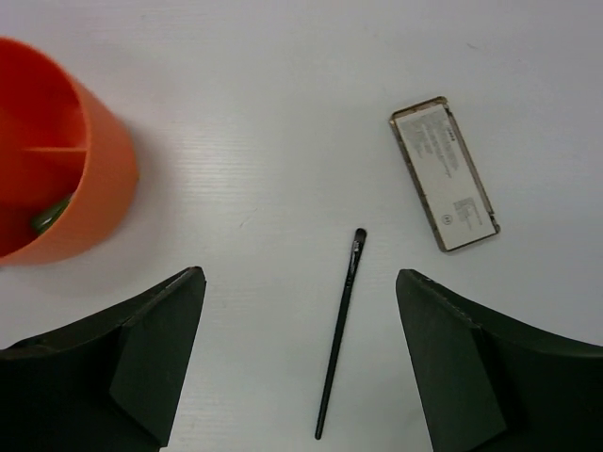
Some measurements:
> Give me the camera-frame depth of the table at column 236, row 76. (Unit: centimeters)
That's 33.1 centimeters.
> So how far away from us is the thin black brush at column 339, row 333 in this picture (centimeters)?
I'd say 30.7 centimeters.
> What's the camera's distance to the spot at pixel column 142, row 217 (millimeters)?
I'd say 317 millimeters.
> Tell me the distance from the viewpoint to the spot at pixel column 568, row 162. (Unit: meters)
0.328 meters, roughly.
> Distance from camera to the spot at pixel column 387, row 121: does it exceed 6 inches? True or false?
True
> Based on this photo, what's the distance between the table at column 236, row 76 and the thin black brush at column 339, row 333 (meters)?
Roughly 0.241 meters.
